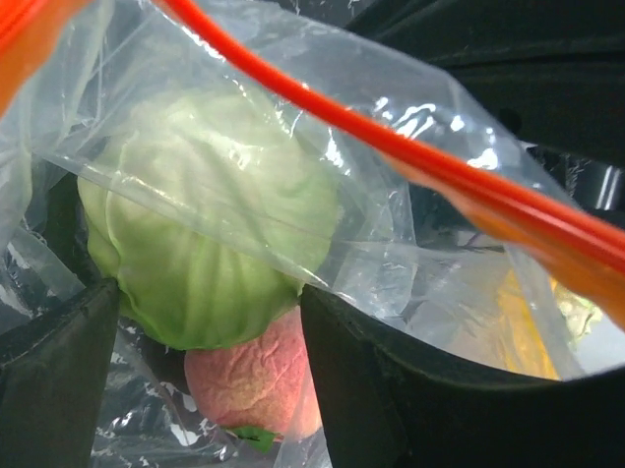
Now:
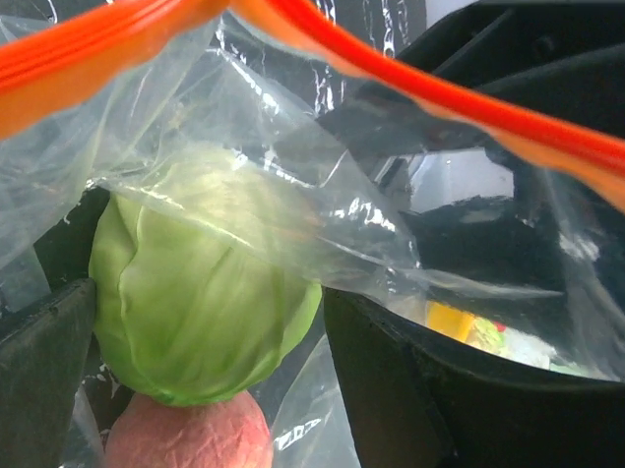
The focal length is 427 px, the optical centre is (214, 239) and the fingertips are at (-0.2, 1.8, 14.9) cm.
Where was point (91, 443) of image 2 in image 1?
[152, 390]
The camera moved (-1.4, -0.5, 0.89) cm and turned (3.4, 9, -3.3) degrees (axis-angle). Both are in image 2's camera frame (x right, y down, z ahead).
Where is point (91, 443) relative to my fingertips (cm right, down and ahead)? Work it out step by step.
In image 1: (152, 390)
Lens distortion: too large to triangulate
Estimated depth ≈ 19.5 cm
Right of the camera ≈ -5.7 cm
Down from the camera ≈ 9.5 cm
From the fingertips = (right, down, depth) − fingertips = (-5.7, 9.5, 19.5) − (-0.2, 1.8, 14.9) = (-5.5, 7.7, 4.6) cm
Would the fingertips close on that exact spot? no
